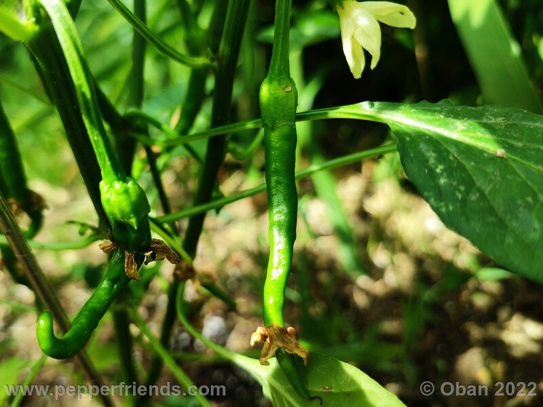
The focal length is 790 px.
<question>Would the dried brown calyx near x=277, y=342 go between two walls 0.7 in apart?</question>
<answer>Yes.</answer>
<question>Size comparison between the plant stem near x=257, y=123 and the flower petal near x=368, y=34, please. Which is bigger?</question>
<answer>plant stem</answer>
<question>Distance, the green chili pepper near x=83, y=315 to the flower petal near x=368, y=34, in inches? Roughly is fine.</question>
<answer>3</answer>
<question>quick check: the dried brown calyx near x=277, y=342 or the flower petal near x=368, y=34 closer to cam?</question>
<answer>dried brown calyx</answer>
